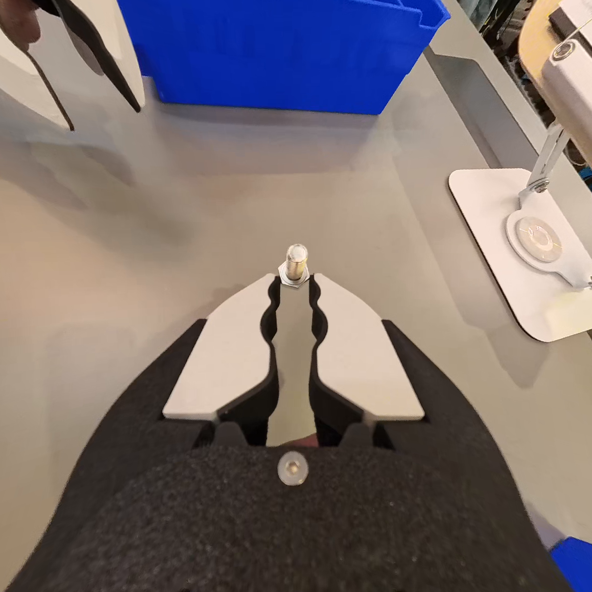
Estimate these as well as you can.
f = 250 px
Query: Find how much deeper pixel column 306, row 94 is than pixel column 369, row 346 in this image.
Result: 19.6 cm
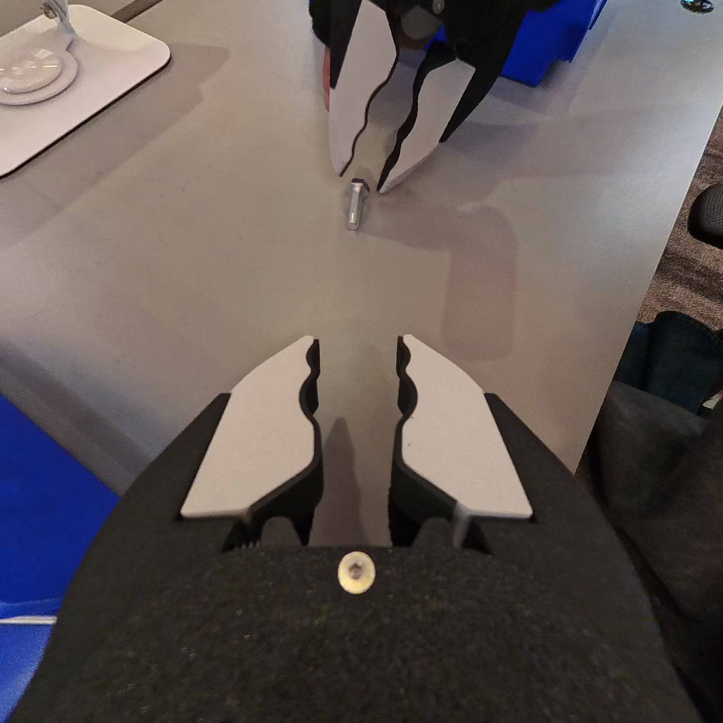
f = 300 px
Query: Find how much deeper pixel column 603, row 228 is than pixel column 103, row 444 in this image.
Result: 5.7 cm
